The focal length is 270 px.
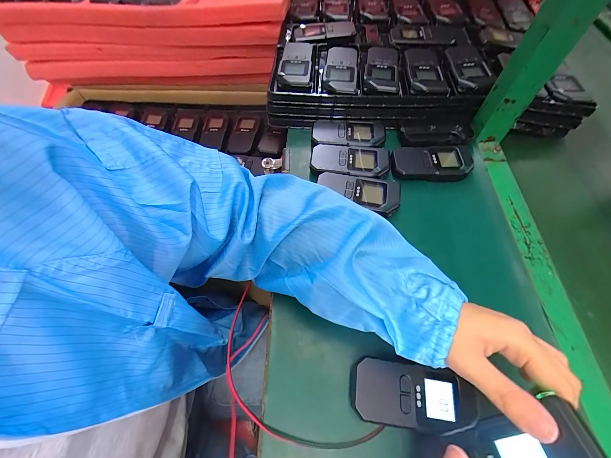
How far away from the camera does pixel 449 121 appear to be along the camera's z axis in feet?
1.433

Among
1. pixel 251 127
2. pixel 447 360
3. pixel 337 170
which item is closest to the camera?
pixel 447 360

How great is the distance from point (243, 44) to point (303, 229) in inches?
18.41

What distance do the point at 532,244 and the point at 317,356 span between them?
309 millimetres

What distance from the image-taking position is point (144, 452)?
0.264 meters

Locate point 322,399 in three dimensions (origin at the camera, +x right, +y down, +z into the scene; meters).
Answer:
(0.017, 0.172, 0.274)

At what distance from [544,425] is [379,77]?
45.4 centimetres

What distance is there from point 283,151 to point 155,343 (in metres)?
0.312

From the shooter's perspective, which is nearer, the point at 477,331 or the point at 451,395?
the point at 477,331

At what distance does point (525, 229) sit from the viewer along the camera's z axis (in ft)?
1.185

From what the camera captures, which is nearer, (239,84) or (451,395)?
(451,395)

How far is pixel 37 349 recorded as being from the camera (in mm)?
168

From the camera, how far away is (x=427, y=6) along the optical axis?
55.4 cm

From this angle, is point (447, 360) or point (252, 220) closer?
point (447, 360)

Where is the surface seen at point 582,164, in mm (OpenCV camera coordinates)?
(619, -144, 606)

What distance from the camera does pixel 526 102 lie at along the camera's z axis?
375 millimetres

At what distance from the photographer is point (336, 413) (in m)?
0.267

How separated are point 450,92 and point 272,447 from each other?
0.516m

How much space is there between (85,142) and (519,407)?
0.357 meters

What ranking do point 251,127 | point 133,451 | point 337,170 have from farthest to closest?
1. point 251,127
2. point 337,170
3. point 133,451

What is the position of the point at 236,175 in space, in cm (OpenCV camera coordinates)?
(-7.4, -5.8, 29.2)

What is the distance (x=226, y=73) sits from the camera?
1.995 feet

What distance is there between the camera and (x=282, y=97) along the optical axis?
43.4cm
